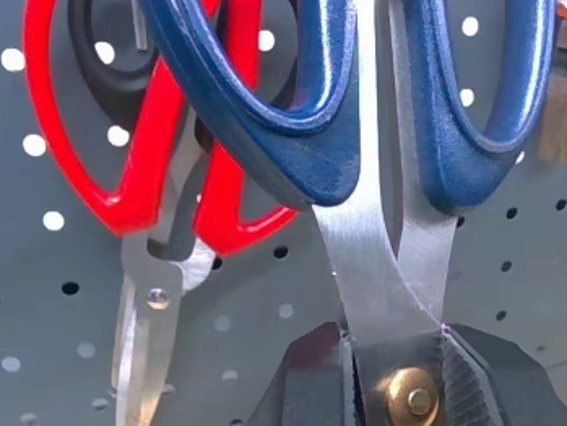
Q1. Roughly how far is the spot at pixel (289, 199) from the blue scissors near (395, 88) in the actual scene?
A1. 2.6 cm

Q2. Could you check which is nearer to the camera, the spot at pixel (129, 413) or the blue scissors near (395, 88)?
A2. the blue scissors near (395, 88)

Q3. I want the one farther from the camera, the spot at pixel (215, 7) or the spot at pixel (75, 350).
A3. the spot at pixel (75, 350)

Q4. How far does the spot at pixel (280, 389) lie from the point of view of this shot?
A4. 8.5 cm

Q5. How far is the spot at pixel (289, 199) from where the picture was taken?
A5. 10.1 cm

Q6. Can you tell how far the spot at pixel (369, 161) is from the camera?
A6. 10.4 cm

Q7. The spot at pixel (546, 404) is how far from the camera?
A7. 7.4 cm

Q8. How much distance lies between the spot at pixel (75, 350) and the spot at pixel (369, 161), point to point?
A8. 16.3 cm

